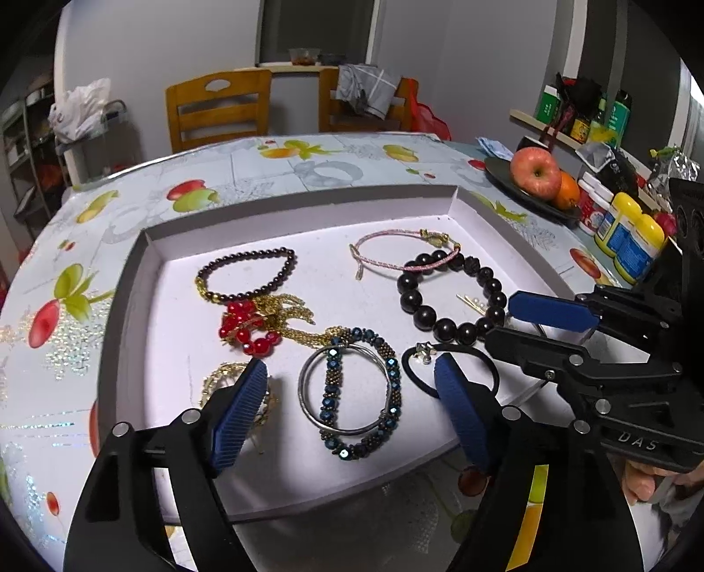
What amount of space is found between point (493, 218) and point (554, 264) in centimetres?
11.3

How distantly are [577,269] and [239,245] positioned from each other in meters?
0.381

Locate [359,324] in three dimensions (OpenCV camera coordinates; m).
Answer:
(0.004, 0.020, 0.166)

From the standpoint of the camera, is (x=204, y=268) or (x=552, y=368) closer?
(x=552, y=368)

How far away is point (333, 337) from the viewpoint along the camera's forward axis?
0.153m

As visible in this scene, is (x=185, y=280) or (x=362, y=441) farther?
(x=185, y=280)

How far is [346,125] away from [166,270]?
105.0 cm

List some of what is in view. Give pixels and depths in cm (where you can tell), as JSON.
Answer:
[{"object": "blue beaded bracelet", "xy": [358, 391]}, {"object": "grey tray", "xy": [303, 196], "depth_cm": 20.2}]

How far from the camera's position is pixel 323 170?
0.329m

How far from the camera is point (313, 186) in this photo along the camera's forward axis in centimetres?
29.4

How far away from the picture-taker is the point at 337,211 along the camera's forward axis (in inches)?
8.74

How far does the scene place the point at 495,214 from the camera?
22.0 centimetres

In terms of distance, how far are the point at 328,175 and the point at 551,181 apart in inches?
12.84

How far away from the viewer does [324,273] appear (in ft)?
0.631

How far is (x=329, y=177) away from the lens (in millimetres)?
314

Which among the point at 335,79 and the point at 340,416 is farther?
the point at 335,79

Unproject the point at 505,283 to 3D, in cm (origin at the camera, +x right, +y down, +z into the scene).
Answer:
(13.3, -0.6, 21.0)

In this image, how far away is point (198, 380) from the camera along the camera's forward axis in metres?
0.126
